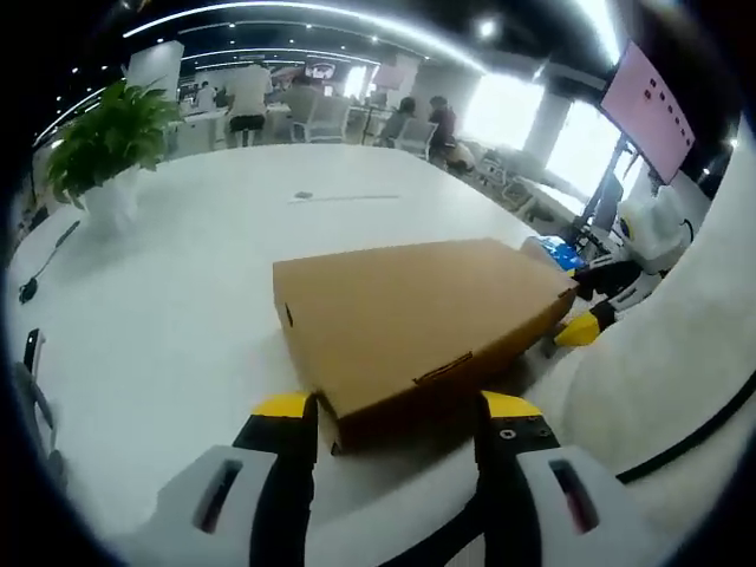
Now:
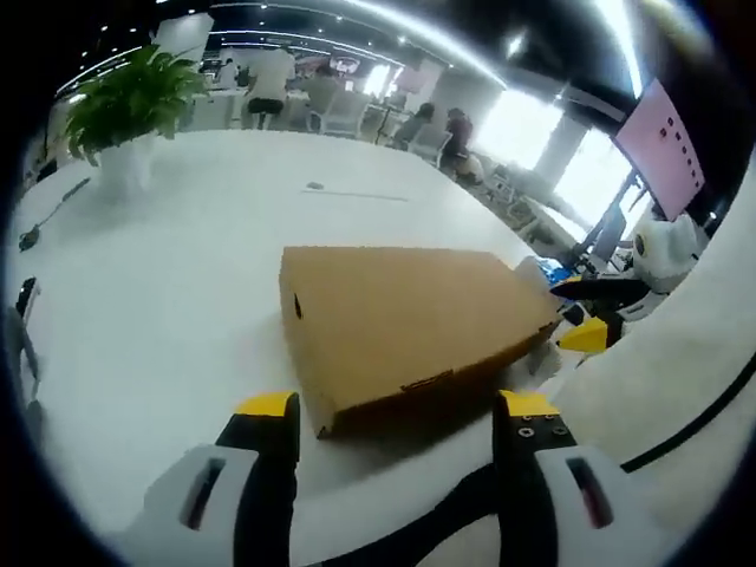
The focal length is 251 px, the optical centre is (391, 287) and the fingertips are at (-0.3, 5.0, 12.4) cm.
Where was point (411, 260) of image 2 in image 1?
[407, 257]
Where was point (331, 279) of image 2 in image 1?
[321, 290]
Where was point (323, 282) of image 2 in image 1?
[315, 292]
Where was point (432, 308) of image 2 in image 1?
[434, 308]
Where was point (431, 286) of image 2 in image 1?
[430, 283]
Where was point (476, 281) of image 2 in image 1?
[478, 271]
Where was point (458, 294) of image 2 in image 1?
[461, 288]
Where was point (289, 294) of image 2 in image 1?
[282, 307]
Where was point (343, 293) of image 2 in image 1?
[335, 303]
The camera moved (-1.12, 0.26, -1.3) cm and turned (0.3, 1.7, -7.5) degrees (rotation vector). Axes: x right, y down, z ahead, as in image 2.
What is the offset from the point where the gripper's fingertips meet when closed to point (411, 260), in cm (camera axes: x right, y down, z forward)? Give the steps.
Match in image 1: (407, 257)
Lens distortion: small
Corrected for the turn = (407, 257) rotated by (-0.3, -1.7, 7.5) degrees = (403, 260)
Parallax in x = 403 - 411 = -8 px, too small to triangulate
Estimated depth ≈ 26.5 cm
Right of the camera = (x - centre x) · depth / focal length = (411 - 391) · 26.5 / 251 = 2.1 cm
Down from the camera = (y - centre y) · depth / focal length = (260 - 287) · 26.5 / 251 = -2.9 cm
From the fingertips = (right, down, depth) - fingertips = (2.1, -2.9, 26.5) - (-0.3, 5.0, 12.4) = (2.4, -7.9, 14.1) cm
Is that point where the fingertips would close? no
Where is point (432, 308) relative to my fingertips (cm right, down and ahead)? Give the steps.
Match in image 1: (434, 308)
Lens distortion: small
Corrected for the turn = (434, 308) rotated by (-0.3, -1.7, 7.5) degrees = (423, 314)
Parallax in x = 423 - 432 = -9 px, too small to triangulate
Estimated depth ≈ 21.4 cm
Right of the camera ≈ 3.6 cm
Down from the camera ≈ 1.9 cm
From the fingertips = (right, down, depth) - fingertips = (3.6, 1.9, 21.4) - (-0.3, 5.0, 12.4) = (3.9, -3.1, 9.0) cm
Is that point where the fingertips would close? no
